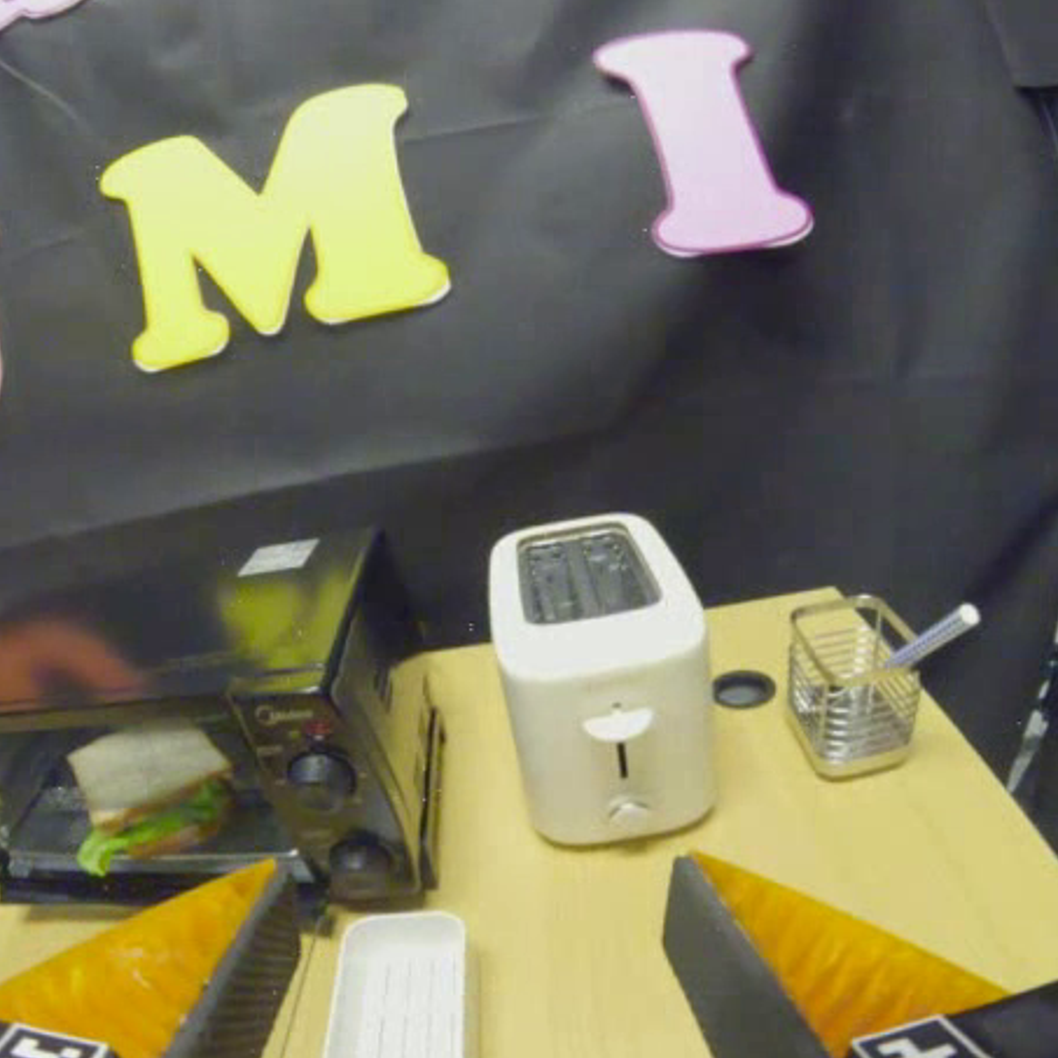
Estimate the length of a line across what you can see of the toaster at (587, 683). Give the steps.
Real size: about 11.1 cm
Edges: (506, 698), (710, 661)
Apparent size = sqrt((710 - 506)^2 + (698 - 661)^2) = 207 px
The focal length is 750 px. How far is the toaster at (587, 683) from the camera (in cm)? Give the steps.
Depth = focal length * real size / apparent size = 750 * 11.1 / 207 = 40.2 cm
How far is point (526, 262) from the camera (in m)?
0.660
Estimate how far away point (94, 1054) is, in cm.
6.7
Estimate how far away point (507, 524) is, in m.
0.749
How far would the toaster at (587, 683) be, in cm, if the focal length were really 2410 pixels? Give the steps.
Depth = focal length * real size / apparent size = 2410 * 11.1 / 207 = 129.2 cm
